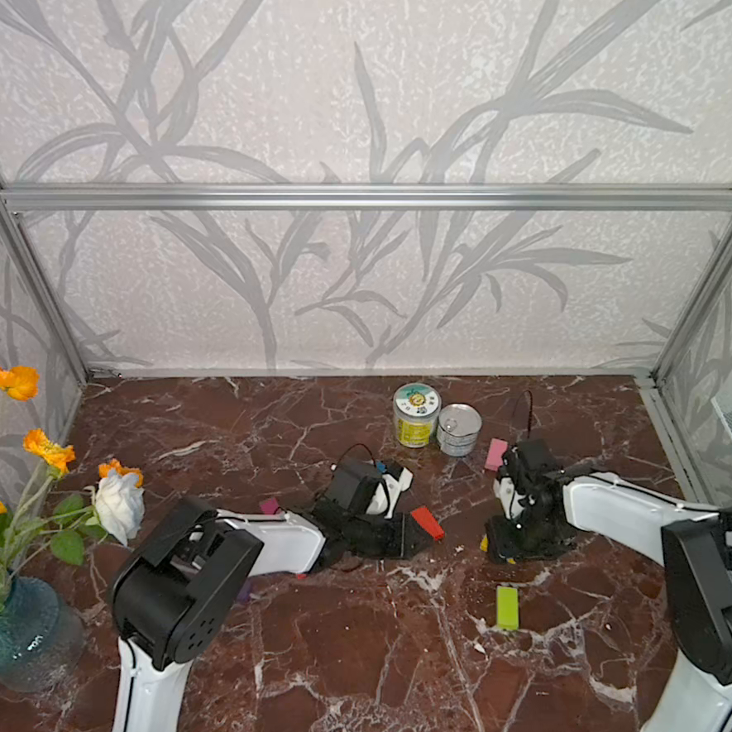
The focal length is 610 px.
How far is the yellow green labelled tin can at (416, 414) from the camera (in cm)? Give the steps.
Opposite edges: (416, 380), (416, 449)
Physical size: about 12.6 cm
Apparent size = 449 - 380 = 69 px
Distance from the camera = focal length * physical size / apparent size = 610 * 12.6 / 69 = 111.4 cm
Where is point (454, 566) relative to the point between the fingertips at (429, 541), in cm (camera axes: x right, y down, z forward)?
4.2, 4.4, 2.0
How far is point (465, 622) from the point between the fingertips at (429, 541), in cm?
12.9
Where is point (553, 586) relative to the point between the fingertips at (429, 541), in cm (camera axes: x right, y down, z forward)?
19.2, 6.9, -0.2
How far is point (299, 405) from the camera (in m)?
1.186
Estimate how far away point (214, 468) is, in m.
1.093
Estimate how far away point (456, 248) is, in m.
1.066
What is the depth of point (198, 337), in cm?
120.5
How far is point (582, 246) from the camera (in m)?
1.061
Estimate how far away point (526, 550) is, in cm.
86.8
